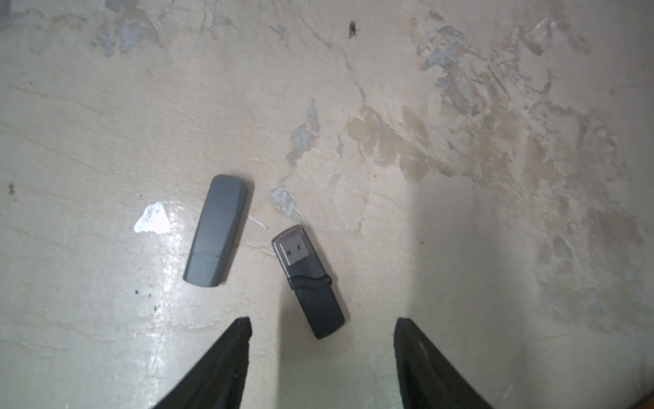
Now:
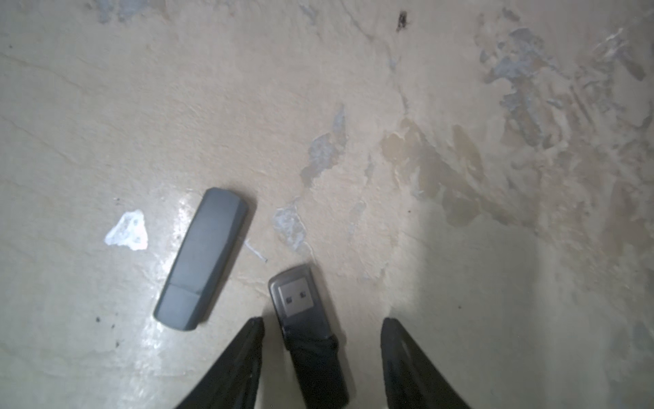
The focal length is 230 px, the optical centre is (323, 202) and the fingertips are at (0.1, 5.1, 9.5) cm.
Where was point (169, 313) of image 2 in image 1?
[196, 274]
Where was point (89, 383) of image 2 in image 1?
[136, 342]
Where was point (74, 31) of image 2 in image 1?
[84, 65]
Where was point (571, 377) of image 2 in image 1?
[510, 283]
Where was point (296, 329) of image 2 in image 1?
[297, 273]
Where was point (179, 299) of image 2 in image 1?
[203, 263]
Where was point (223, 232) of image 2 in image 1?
[231, 209]
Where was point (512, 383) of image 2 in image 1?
[467, 294]
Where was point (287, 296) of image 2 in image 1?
[288, 250]
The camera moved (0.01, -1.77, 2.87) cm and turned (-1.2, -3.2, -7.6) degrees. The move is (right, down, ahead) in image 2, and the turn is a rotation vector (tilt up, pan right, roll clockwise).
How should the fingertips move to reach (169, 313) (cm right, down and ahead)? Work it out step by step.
Same point in image 1: (196, 274)
Lens distortion: small
Without the rotation = (196, 274) rotated by (1.2, 3.2, 7.6) degrees = (205, 251)
Shift in y = 251 − 313 = -62 px
Pixels from centre = 251 − 202 = 49 px
Depth = (focal length × move down − pixels from centre × move ahead) ÷ shift = (230 × (-1.77) − 49 × 2.87) ÷ (-62) = (-407.1 − 140.63) ÷ (-62) = -547.73 ÷ (-62) = 8.8 cm
Right of the camera ≈ -5.9 cm
Down from the camera ≈ 4.0 cm
Offset = (right, down, depth) − fingertips = (-5.9, 4.0, 8.8) − (0.1, 5.1, 9.5) = (-6.0, -1.1, -0.7) cm
Between the fingers? no
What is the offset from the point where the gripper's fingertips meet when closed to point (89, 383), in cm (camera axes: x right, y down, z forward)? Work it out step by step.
Same point in image 1: (136, 342)
Lens distortion: small
Without the rotation = (136, 342) rotated by (1.2, 3.2, 7.6) degrees = (143, 306)
Shift in y = 306 − 383 = -77 px
Pixels from centre = 306 − 202 = 104 px
Depth = (focal length × move down − pixels from centre × move ahead) ÷ shift = (230 × (-1.77) − 104 × 2.87) ÷ (-77) = (-407.1 − 298.48) ÷ (-77) = -705.58 ÷ (-77) = 9.2 cm
Right of the camera ≈ -9.4 cm
Down from the camera ≈ 6.7 cm
Offset = (right, down, depth) − fingertips = (-9.4, 6.7, 9.2) − (0.1, 5.1, 9.5) = (-9.5, 1.6, -0.3) cm
Between the fingers? no
